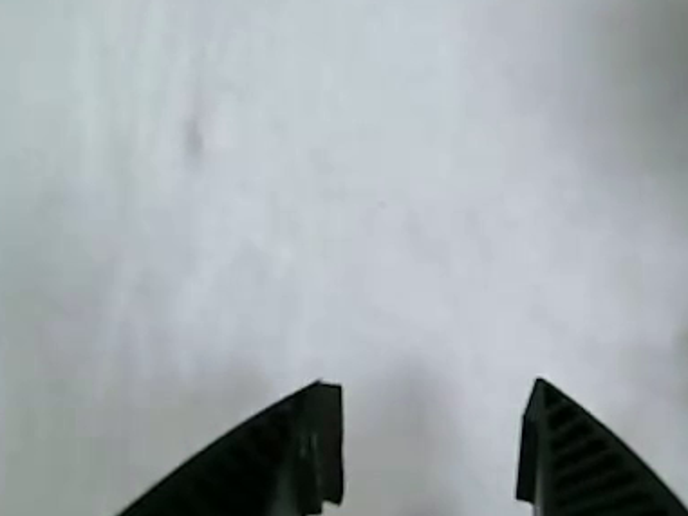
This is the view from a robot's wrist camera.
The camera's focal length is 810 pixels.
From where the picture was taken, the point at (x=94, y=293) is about 18.3 cm away.
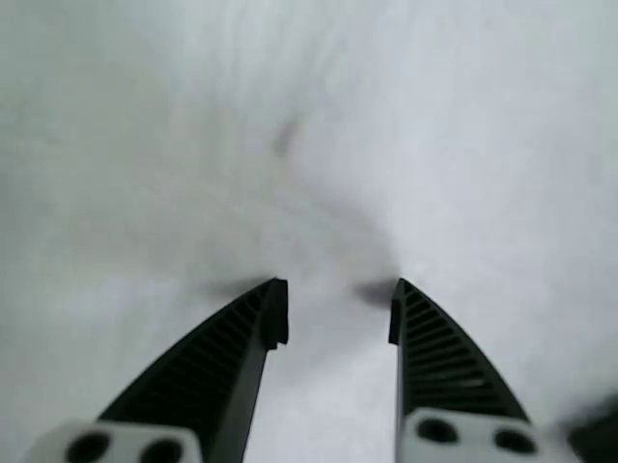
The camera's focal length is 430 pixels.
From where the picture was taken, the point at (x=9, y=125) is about 10.9 cm away.
